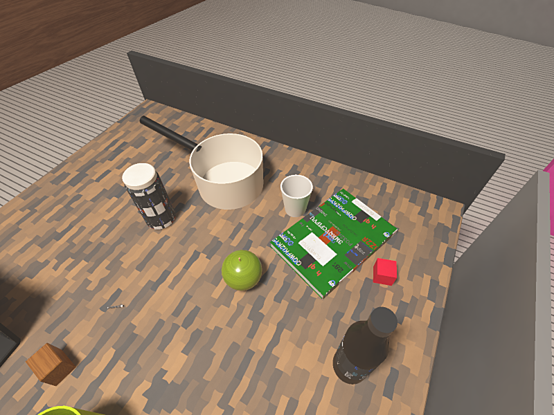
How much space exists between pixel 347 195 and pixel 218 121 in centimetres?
47.0

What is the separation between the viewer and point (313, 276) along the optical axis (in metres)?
0.626

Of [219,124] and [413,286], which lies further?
[219,124]

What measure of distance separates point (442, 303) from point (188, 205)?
592 millimetres

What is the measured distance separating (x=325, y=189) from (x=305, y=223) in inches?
5.20

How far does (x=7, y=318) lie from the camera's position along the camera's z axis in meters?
0.600

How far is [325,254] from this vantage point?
65.6 centimetres

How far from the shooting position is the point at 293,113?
0.804 metres

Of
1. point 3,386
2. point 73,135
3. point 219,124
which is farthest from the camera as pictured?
point 73,135

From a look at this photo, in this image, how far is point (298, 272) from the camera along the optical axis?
644mm

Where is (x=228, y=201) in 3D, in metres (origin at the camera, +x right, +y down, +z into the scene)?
(-0.112, -0.014, 0.732)

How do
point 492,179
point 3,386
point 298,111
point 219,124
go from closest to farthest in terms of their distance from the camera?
point 3,386, point 298,111, point 219,124, point 492,179

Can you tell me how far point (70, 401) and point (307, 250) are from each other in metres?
0.484

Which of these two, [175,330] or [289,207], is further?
[289,207]

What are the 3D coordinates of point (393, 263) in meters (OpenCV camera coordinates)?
(0.230, 0.111, 0.620)

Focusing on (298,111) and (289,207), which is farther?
(298,111)

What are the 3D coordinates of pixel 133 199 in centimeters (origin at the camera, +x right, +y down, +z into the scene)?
(-29.4, -1.6, 64.2)

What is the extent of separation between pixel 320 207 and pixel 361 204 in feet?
0.322

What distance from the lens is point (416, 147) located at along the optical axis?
0.709 m

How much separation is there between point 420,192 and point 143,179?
0.639 metres

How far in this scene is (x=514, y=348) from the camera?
47.4 cm

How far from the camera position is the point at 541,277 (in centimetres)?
49.3

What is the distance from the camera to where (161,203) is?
66.6 centimetres
